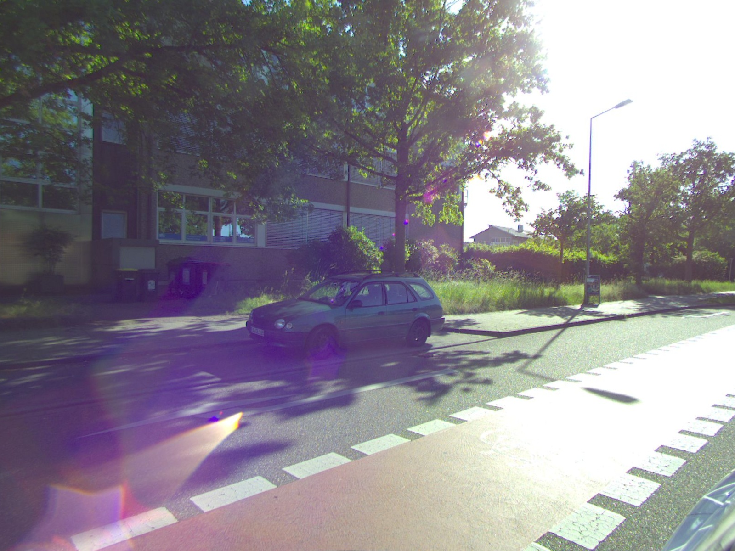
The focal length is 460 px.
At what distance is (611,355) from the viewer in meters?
8.54

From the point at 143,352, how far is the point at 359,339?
368cm

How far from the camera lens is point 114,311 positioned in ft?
37.8

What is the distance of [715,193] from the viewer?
38618mm

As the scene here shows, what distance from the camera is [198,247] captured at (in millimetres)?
19655

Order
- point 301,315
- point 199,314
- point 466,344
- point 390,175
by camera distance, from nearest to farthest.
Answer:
point 301,315
point 466,344
point 199,314
point 390,175

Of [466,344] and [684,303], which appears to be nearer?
[466,344]

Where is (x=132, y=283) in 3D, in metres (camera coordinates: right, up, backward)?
(-7.41, -0.26, -14.17)

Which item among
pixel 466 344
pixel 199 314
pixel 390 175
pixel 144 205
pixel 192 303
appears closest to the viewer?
pixel 466 344

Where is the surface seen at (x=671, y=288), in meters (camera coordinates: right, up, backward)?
(20.06, -0.78, -30.82)

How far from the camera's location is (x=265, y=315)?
7.81 meters

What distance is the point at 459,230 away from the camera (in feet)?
106

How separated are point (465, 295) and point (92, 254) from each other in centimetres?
1376

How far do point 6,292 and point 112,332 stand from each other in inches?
289

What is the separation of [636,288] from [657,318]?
11535 millimetres

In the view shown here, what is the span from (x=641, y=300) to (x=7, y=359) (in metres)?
23.6

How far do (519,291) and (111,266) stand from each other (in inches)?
571

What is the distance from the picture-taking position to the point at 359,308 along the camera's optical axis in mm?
8234

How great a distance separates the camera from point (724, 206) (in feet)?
113

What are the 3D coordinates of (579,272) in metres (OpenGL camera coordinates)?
(13.97, 0.23, -30.60)

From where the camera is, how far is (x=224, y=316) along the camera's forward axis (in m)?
11.6

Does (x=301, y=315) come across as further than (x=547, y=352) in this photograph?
No

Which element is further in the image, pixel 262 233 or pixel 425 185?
pixel 262 233
